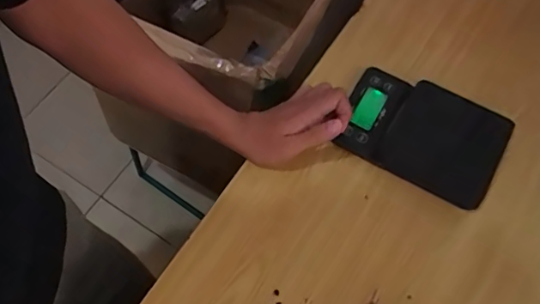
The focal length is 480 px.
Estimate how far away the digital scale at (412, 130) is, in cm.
58.4
